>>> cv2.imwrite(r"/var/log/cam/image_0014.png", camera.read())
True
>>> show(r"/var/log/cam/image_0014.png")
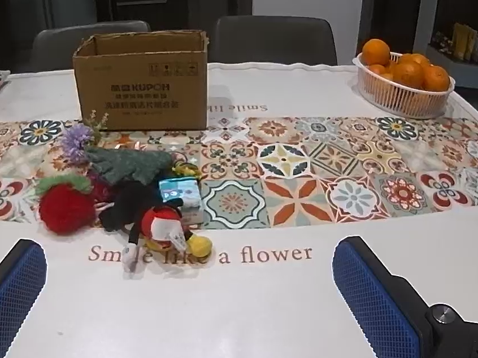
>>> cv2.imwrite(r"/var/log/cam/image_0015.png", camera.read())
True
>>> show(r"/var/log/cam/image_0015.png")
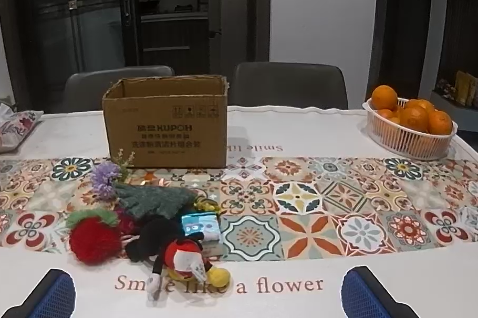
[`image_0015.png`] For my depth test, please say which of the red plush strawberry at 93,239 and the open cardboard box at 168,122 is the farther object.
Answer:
open cardboard box
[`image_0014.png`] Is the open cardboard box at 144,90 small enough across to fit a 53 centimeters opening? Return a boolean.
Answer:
True
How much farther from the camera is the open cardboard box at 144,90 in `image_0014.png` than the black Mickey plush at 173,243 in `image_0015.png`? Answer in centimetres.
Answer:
21.4
